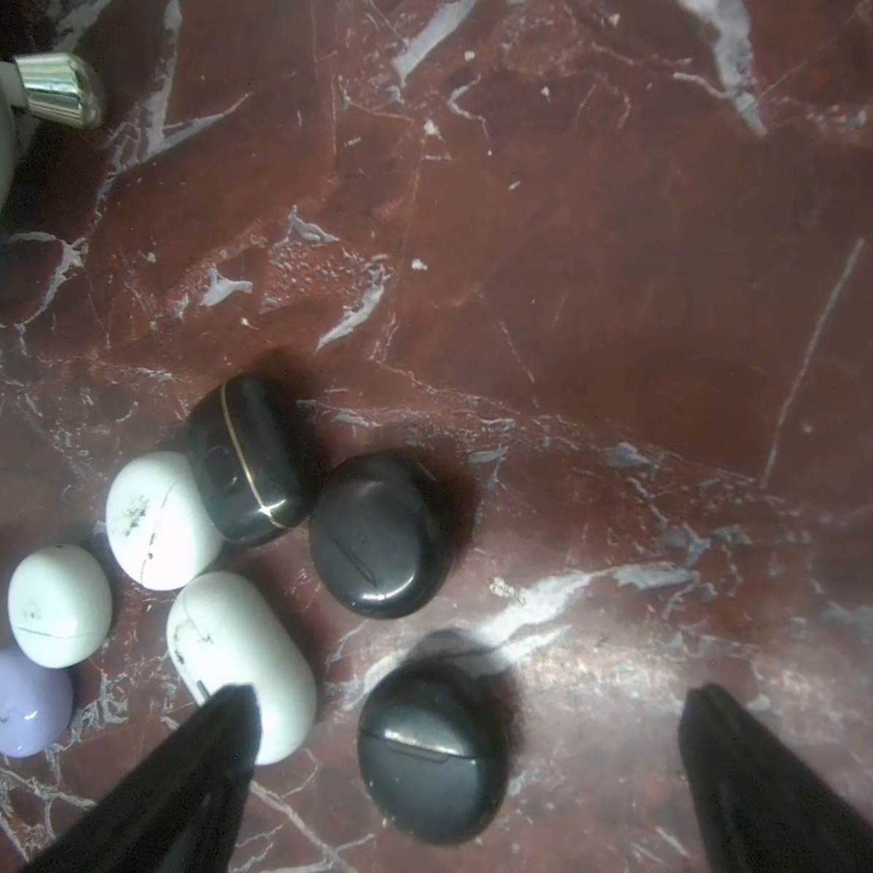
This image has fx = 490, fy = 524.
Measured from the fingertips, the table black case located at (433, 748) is 6.2 centimetres away.
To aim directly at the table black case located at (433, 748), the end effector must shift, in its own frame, down.
